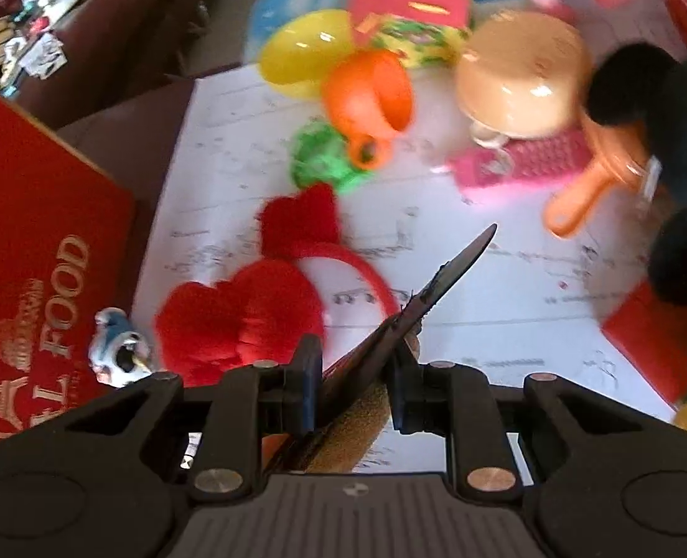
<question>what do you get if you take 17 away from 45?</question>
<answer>45 minus 17 is 28.</answer>
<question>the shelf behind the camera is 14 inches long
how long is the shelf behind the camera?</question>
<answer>14 inches</answer>
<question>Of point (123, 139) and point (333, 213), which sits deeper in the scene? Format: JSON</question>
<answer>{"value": "point (123, 139)"}</answer>
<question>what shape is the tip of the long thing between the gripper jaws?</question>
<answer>narrow and pointed</answer>
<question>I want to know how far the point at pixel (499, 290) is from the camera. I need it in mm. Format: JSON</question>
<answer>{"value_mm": 267}</answer>
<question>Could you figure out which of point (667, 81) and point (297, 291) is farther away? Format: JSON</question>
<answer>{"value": "point (297, 291)"}</answer>
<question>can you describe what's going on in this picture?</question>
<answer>a black gripper is reaching over a pale surface with writing or printing on it, and there's a long pointed object between its jaws. colorful plastic toys are scattered near the top, with something red and fluffy in the middle. a red box with gold lettering stands on the left.</answer>
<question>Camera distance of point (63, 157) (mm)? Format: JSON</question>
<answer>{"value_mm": 376}</answer>
